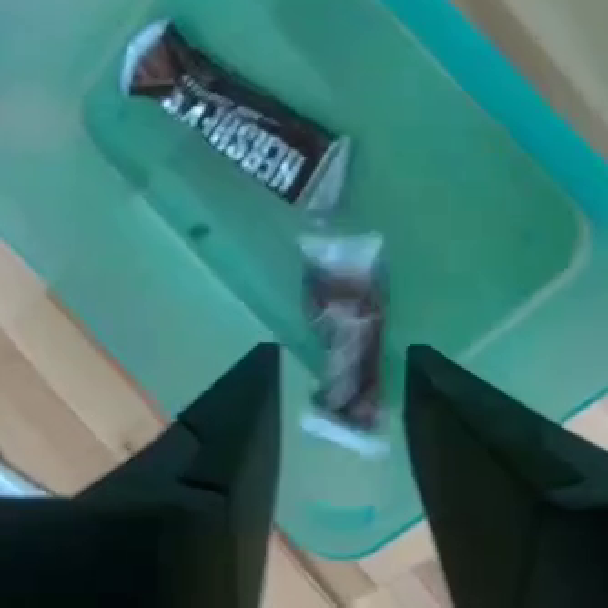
For the fingertips to be even with the blurred black candy at pixel (344, 334), the arm must advance 8.7 cm.
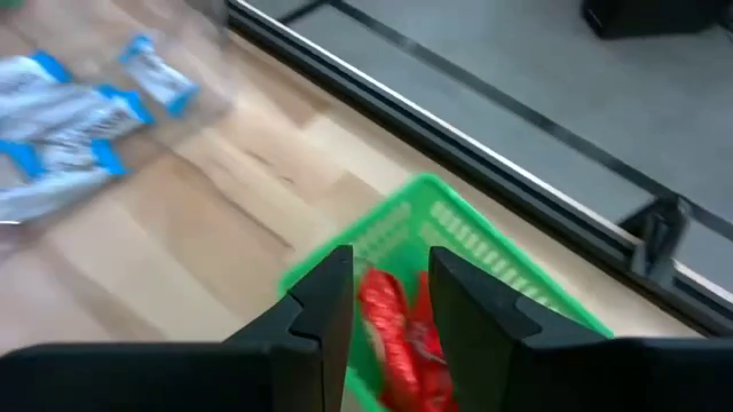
For the fingertips to be even with the red candy at pixel (394, 332), the arm must advance 5.8 cm.
